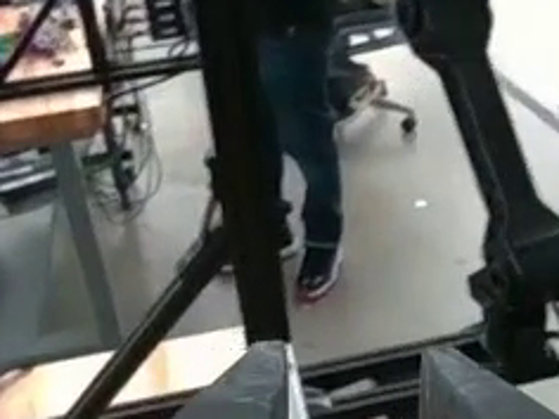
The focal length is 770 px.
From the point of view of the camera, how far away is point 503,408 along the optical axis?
8.3cm

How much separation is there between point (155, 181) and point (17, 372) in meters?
2.165

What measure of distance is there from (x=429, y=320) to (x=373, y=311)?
0.569 feet

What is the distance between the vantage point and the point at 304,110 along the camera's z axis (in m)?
2.132

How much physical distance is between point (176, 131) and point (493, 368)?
2809 millimetres

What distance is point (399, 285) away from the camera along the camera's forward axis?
7.874 ft

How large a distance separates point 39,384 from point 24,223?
1.952 m

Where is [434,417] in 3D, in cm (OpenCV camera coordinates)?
(1.9, 2.6, 9.4)

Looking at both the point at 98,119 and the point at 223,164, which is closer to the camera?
the point at 223,164

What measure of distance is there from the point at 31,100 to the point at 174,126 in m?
1.859

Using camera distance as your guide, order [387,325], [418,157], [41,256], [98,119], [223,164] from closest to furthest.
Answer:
[223,164] < [98,119] < [387,325] < [41,256] < [418,157]

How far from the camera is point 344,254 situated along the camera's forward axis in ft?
8.503

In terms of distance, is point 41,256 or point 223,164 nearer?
point 223,164

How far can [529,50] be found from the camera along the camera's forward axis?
4.066 metres

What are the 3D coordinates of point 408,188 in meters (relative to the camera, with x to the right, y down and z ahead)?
(0.497, -0.079, 2.957)

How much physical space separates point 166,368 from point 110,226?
200.0cm

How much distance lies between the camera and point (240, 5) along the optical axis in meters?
0.480

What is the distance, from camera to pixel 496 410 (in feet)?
0.269

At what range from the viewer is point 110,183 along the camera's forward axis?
2.861 m

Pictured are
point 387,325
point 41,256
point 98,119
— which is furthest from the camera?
point 41,256

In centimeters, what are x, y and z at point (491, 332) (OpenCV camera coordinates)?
(20.6, 12.0, 73.7)

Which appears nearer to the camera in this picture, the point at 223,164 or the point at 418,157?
the point at 223,164

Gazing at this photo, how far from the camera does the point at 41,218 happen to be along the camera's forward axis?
8.794 feet
